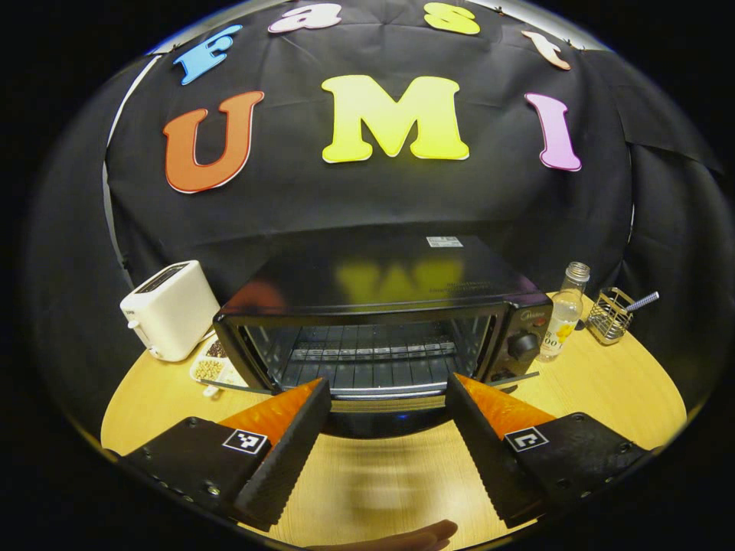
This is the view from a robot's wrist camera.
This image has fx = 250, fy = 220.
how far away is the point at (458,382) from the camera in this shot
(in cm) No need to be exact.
13 centimeters

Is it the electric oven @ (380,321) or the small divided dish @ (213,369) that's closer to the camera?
the electric oven

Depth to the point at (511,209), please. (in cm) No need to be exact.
48 centimeters

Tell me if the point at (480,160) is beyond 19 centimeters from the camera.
yes

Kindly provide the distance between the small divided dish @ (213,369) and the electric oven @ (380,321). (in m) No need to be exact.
0.34 meters

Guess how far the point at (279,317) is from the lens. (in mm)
185 millimeters

